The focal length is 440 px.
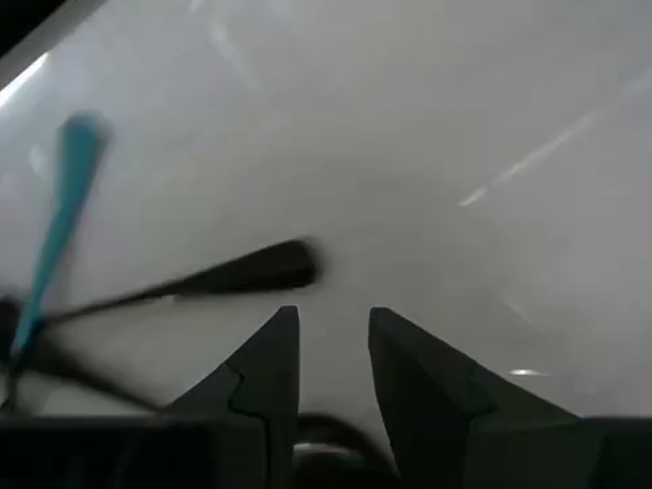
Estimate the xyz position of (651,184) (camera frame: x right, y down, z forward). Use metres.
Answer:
(0.103, -0.019, 0.146)

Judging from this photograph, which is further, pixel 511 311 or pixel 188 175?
pixel 188 175

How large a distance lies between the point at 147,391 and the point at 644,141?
192mm

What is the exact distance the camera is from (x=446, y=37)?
0.534ft

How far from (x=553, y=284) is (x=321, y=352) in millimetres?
79

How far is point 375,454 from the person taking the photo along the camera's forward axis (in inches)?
5.78

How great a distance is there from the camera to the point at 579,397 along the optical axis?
14.1cm

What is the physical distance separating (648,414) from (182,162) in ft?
0.585

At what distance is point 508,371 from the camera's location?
14.5 centimetres

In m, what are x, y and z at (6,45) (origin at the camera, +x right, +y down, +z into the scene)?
(-0.147, -0.092, 0.192)

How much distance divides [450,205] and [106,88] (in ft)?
0.488

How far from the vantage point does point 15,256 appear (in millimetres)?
177

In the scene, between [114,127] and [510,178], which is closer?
[510,178]

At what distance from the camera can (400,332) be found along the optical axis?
0.091 m

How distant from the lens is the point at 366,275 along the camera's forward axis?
155 millimetres

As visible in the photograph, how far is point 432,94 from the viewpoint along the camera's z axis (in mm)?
161
